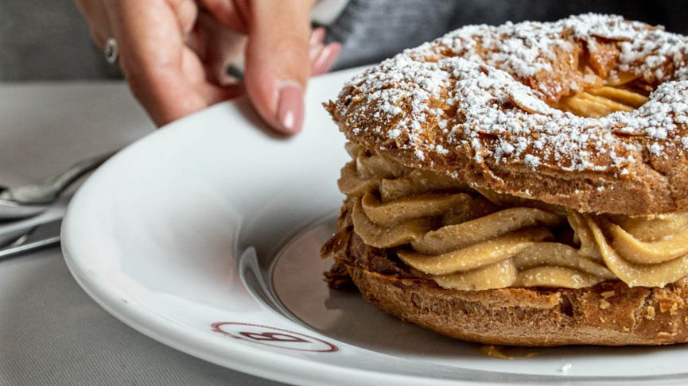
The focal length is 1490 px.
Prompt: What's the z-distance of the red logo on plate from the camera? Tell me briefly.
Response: Its depth is about 41.9 cm.

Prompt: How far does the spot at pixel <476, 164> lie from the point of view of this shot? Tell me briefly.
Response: About 43.2 cm from the camera.

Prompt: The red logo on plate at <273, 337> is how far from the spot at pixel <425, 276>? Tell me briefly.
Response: My estimate is 5.1 cm.

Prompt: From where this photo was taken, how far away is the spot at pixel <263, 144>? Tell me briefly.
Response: The spot at pixel <263, 144> sits about 55.0 cm away.

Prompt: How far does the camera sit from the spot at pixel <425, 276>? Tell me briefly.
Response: The spot at pixel <425, 276> sits about 44.3 cm away.

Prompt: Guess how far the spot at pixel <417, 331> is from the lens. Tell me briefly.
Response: It's 44.7 cm away.

